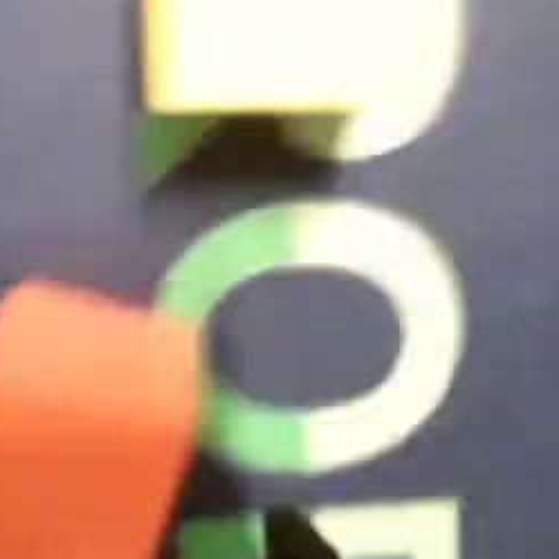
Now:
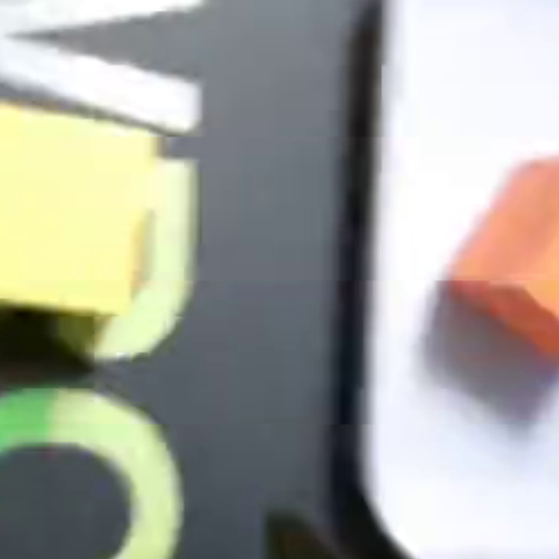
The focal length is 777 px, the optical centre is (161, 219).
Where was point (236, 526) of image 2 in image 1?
[536, 339]
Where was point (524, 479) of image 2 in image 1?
out of view
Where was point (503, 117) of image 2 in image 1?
out of view
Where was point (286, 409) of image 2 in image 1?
out of view
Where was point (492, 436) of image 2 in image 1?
out of view
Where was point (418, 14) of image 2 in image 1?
out of view
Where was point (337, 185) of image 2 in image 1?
out of view
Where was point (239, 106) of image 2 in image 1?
out of view
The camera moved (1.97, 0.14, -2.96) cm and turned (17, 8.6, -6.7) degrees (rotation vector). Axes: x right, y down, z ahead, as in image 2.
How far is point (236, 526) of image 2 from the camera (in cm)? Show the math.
Same point in image 1: (536, 339)
Lens distortion: small
Without the rotation = (536, 339) rotated by (-17, -8.6, 6.7) degrees = (400, 619)
Shift in x = 400 - 236 = 164 px
Pixels from centre = 400 - 161 = 239 px
Depth = (focal length · move right - pixels from centre · move ahead) / shift = (777 · 1.97 - 239 · (-2.96)) / 164 = (1530.69 - (-707.44)) / 164 = 2238.13 / 164 = 13.6 cm
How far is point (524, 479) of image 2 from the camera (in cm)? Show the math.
Same point in image 1: out of view, so can't triangulate
Depth ≈ 14.3 cm
